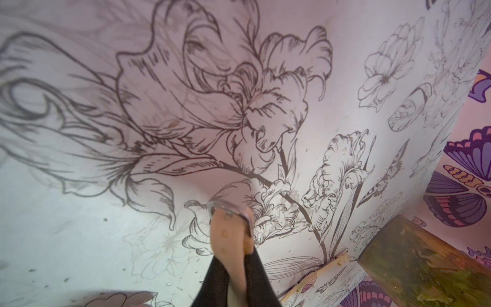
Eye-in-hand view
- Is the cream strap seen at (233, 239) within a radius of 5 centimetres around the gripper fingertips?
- Yes
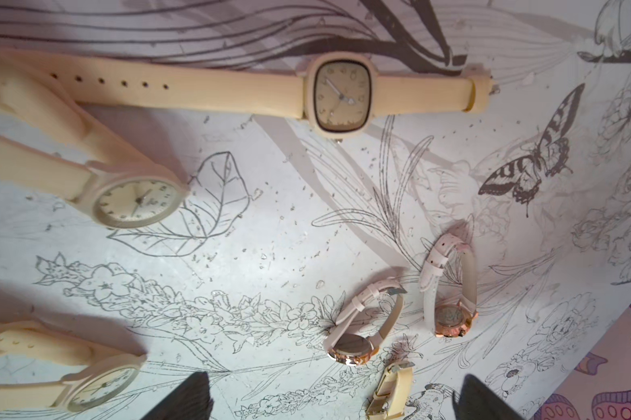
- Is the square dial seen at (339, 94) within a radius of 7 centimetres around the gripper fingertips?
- No
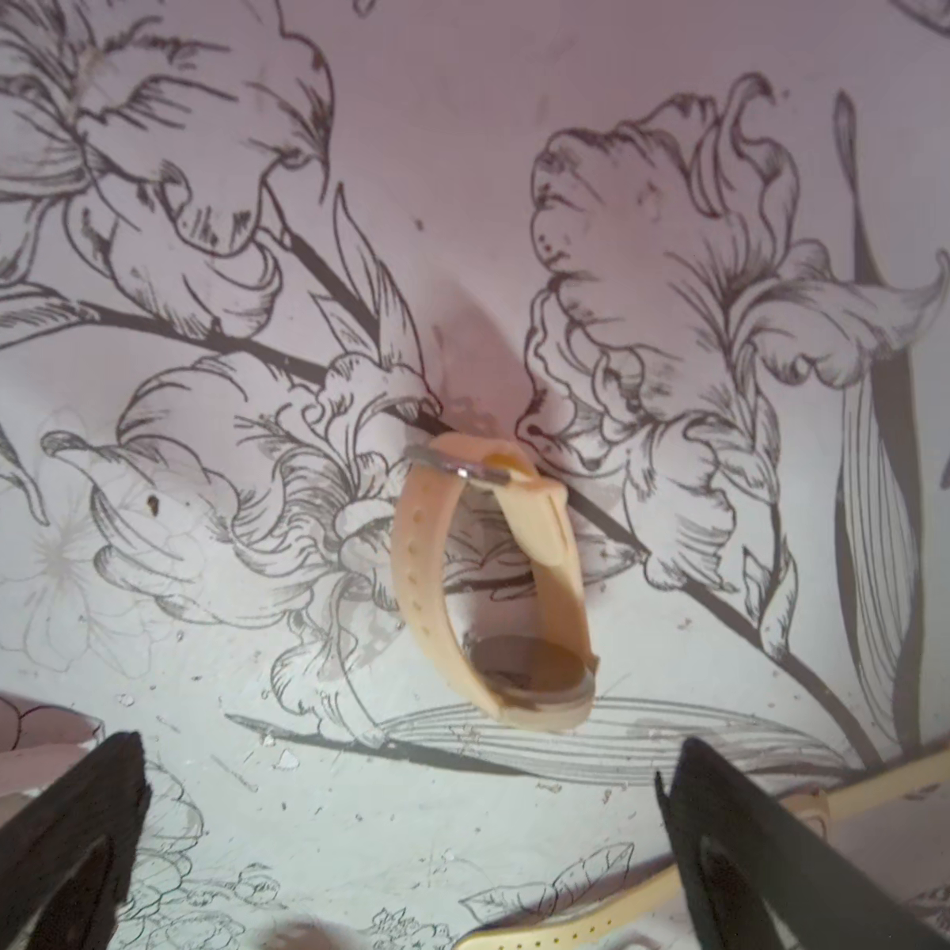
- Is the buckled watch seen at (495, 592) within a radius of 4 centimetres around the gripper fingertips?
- No
